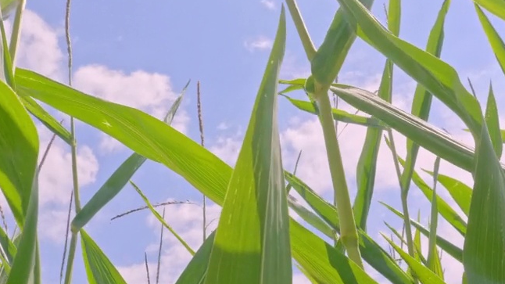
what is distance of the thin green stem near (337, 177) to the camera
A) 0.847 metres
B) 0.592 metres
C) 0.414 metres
A
